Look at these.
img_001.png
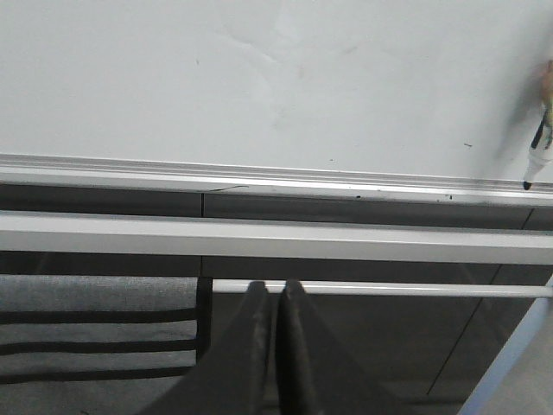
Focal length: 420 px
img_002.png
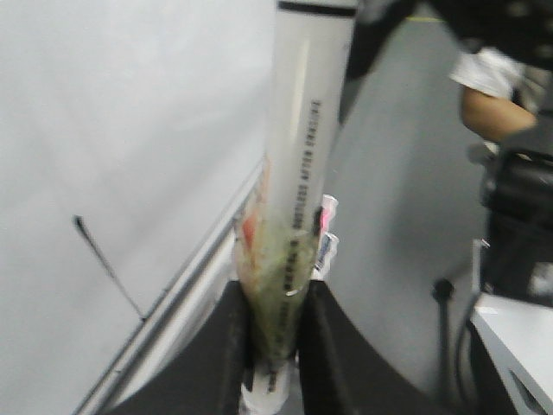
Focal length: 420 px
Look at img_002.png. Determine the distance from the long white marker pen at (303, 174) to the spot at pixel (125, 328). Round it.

34 cm

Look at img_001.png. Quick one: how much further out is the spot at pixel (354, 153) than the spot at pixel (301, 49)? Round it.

4 cm

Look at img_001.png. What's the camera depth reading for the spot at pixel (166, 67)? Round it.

23 cm

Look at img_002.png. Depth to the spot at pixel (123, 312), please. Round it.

37 cm

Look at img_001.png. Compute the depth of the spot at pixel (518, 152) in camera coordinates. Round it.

28 cm

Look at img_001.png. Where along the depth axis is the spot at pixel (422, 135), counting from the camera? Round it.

26 cm

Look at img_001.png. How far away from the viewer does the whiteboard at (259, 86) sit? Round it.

24 cm

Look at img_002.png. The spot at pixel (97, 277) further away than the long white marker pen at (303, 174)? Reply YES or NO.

YES

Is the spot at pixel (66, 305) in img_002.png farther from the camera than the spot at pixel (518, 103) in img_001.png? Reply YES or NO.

YES

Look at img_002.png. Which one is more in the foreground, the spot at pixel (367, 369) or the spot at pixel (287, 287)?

the spot at pixel (367, 369)

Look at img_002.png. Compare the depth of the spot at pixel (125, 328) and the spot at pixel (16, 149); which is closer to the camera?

the spot at pixel (16, 149)

